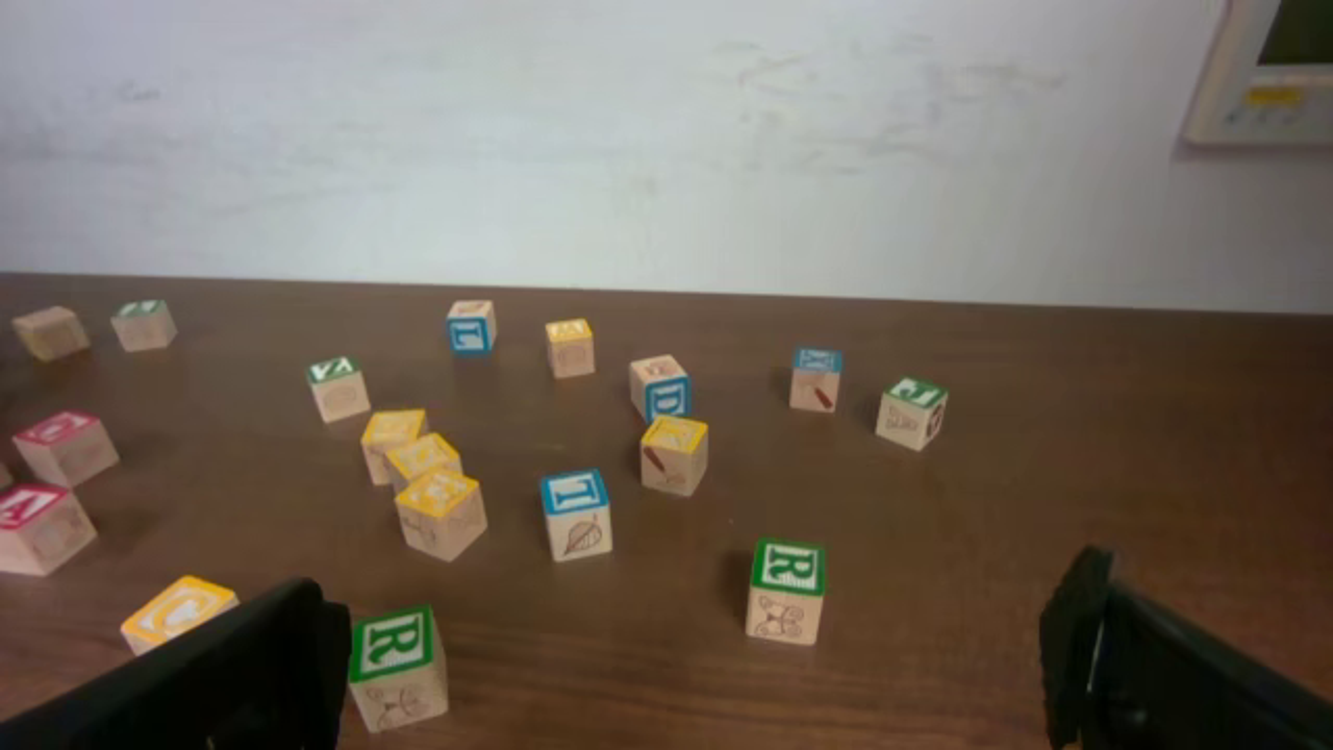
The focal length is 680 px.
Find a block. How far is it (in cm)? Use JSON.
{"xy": [784, 613], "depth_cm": 28.5}
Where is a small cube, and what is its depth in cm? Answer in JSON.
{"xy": [575, 501], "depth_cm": 32.8}
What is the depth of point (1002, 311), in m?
0.587
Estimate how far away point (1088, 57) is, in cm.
50.2
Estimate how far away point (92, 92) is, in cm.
58.9
